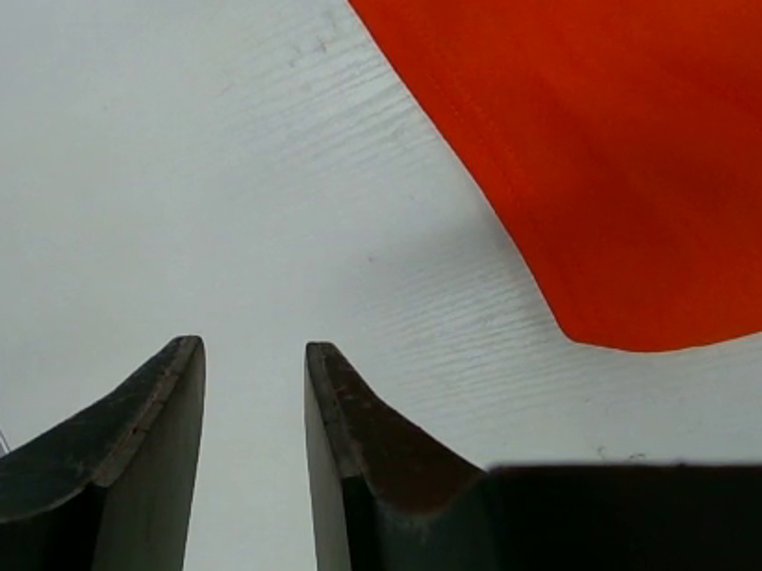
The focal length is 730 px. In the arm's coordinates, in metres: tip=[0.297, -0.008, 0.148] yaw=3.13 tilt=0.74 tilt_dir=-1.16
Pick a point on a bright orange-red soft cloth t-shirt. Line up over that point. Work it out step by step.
Bright orange-red soft cloth t-shirt: pixel (627, 4)
Going straight down, the gripper lands at: (391, 244)
Offset right in the picture ~ 0.072 m
Offset up in the picture ~ 0.081 m
Picture right, in the arm's axes = (cos(yaw), sin(yaw)) = (cos(3.13), sin(3.13)) = (-1.000, 0.012)
Picture up, in the arm's axes = (-sin(yaw), cos(yaw)) = (-0.012, -1.000)
Move = offset right * picture right + offset up * picture up = 0.072 * (-1.000, 0.012) + 0.081 * (-0.012, -1.000) = (-0.073, -0.080) m
Goal = tip + move = (0.297, -0.008) + (-0.073, -0.080) = (0.224, -0.088) m
Distance to move = sqrt((-0.073)**2 + (-0.080)**2) = 0.108 m
Already lined up (within 0.02 m)? 0.108 >= 0.02, so no
